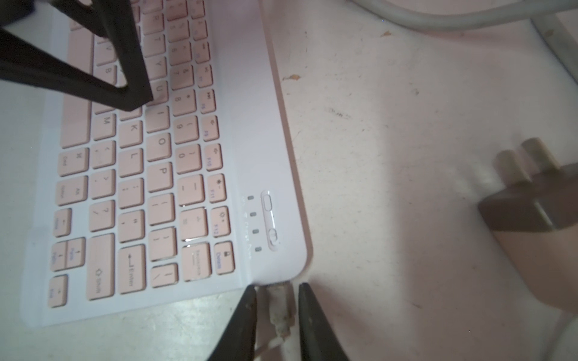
* **camera-to-pink keyboard seen at (250,125) distance:** 0.12 meters
* **camera-to-white plug seen at (279,307) distance:** 0.09 meters
* **camera-to-pixel (357,61) distance:** 0.12 meters
* **camera-to-pixel (508,220) distance:** 0.09 meters
